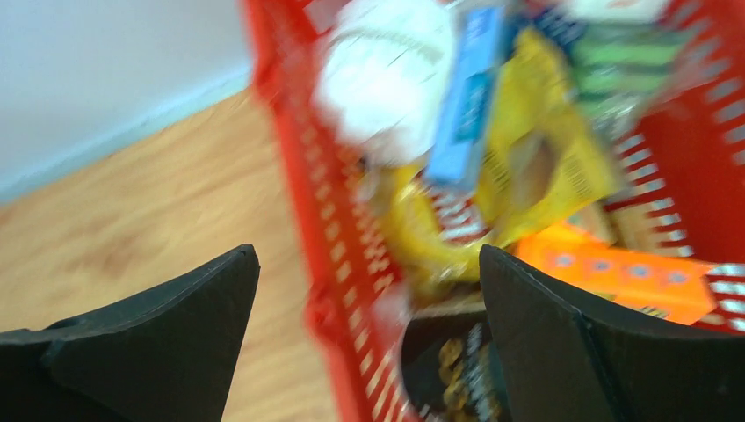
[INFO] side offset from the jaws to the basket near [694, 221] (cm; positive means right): +27
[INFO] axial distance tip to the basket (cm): 10
